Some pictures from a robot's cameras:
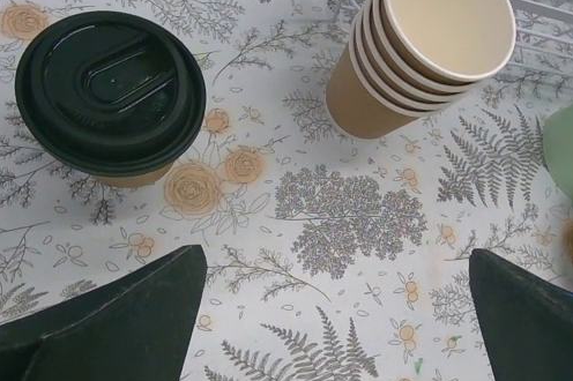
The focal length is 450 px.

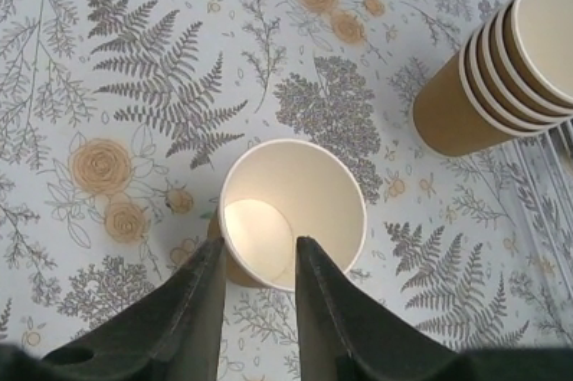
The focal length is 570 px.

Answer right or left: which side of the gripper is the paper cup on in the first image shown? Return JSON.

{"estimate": "right"}

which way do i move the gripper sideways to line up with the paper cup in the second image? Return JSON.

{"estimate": "right"}

